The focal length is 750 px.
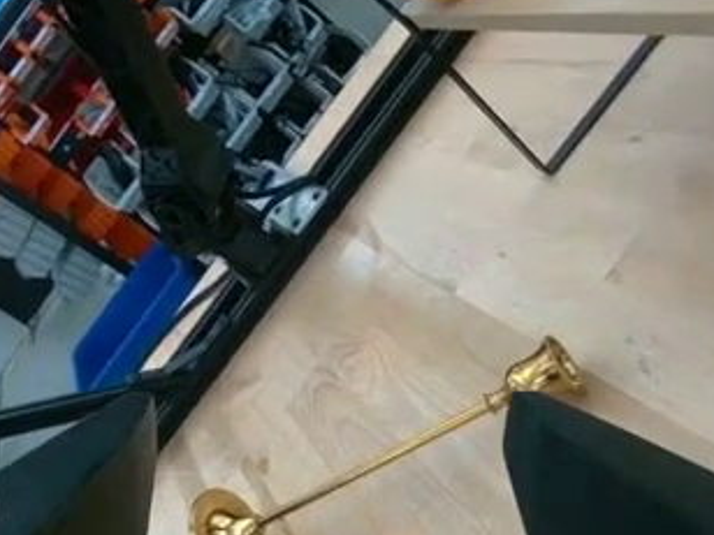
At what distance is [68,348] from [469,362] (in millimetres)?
3519

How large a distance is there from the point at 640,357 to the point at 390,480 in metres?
0.159

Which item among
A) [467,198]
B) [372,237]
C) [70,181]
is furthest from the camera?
[70,181]

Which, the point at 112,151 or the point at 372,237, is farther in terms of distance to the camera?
the point at 112,151

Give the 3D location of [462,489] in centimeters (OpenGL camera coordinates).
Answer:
(5.5, -11.9, -40.7)

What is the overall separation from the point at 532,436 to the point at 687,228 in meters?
0.341

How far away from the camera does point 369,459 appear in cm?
47.3

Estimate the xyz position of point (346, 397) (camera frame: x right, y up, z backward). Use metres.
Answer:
(-0.009, -0.092, -0.528)

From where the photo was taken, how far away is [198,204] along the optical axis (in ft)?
2.039

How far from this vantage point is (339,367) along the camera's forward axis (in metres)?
0.554

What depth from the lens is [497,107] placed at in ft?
1.984

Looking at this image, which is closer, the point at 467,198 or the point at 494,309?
the point at 494,309

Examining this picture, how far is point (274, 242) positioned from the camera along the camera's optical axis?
690mm

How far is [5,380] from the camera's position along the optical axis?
418.1 centimetres

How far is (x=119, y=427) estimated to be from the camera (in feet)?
0.284

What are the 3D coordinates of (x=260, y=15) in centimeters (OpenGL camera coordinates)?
(-28.7, 73.4, -218.9)

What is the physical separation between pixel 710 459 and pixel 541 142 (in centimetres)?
26.8

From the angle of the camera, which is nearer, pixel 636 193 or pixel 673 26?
pixel 673 26

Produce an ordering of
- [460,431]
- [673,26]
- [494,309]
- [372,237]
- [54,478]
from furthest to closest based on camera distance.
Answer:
[372,237] > [494,309] > [460,431] > [673,26] > [54,478]

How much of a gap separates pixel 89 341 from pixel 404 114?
2.022 metres

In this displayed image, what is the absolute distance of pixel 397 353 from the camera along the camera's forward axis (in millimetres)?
515

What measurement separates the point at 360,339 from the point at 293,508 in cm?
13.6

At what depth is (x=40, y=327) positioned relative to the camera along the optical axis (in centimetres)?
427.1
